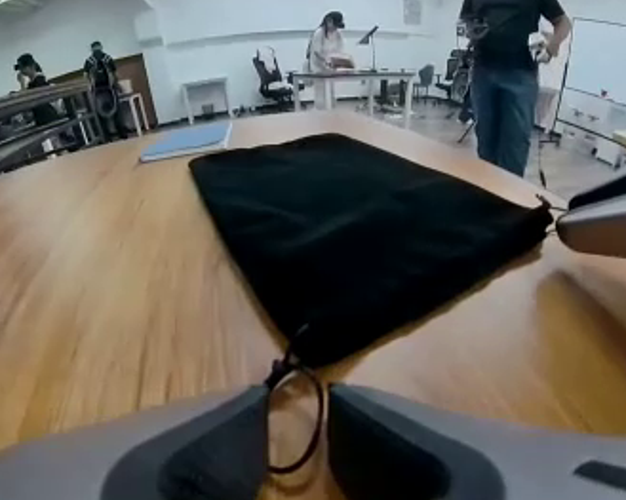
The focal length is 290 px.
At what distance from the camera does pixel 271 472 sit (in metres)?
0.09

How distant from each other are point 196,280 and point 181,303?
0.82 inches

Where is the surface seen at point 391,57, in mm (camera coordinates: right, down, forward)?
(1589, -3813, 5010)

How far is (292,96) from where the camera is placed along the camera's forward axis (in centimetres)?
442.1

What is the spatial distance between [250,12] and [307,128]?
502.2 centimetres

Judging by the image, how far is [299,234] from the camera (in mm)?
198

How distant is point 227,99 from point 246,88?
39.3 centimetres

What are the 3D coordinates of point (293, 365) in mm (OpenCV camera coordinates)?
(-8, 53, 125)

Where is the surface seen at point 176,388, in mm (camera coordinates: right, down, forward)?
(-61, 63, 114)

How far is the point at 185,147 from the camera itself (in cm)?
43.2

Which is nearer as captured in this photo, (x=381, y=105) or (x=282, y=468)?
(x=282, y=468)

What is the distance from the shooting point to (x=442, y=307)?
6.01 inches

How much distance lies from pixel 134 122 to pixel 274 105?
2431 millimetres

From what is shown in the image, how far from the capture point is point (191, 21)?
361.2cm

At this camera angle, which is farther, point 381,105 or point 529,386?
point 381,105

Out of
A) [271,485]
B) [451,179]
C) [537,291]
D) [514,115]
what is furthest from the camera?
[514,115]

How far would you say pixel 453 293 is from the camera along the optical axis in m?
0.16

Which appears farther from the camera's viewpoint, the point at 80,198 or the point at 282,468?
the point at 80,198

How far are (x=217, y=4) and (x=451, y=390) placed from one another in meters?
5.51

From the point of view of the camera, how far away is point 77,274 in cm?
18.0

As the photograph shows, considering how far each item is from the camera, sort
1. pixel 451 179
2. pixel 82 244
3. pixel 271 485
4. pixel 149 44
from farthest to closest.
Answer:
1. pixel 149 44
2. pixel 451 179
3. pixel 82 244
4. pixel 271 485

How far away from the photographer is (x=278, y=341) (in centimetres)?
13.8

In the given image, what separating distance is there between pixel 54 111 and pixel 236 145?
2671mm
